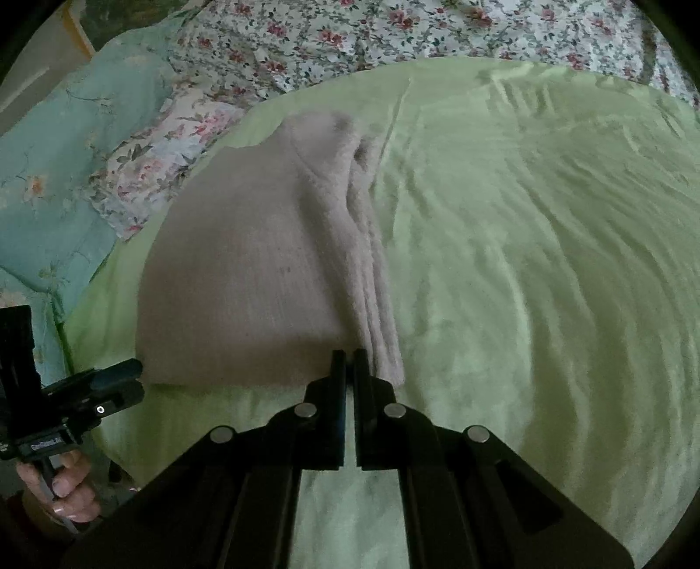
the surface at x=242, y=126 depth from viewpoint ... 46.5 centimeters.
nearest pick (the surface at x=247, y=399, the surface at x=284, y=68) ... The surface at x=247, y=399.
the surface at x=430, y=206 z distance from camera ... 19.8 centimeters.
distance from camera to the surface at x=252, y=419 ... 15.0 centimeters.
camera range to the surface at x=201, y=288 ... 16.8 centimeters.
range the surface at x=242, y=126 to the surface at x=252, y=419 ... 55.8 centimeters.
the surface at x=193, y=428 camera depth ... 15.7 centimeters.
